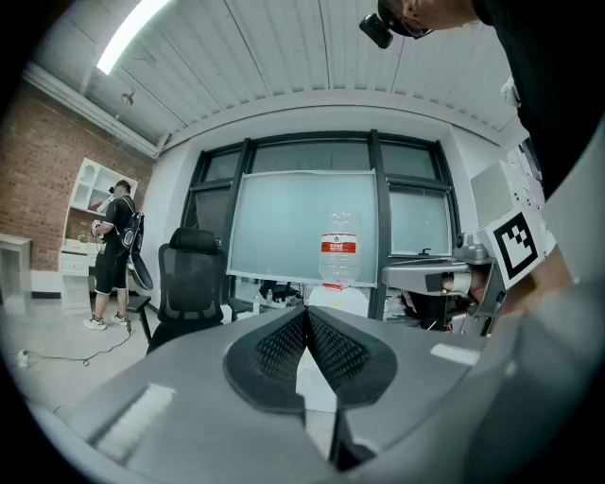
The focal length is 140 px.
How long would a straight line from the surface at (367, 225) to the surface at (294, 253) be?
~0.8 m
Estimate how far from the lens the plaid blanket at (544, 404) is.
plaid blanket not visible
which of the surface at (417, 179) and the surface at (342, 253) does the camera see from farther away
the surface at (417, 179)
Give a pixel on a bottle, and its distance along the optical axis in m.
(339, 249), 0.7 m
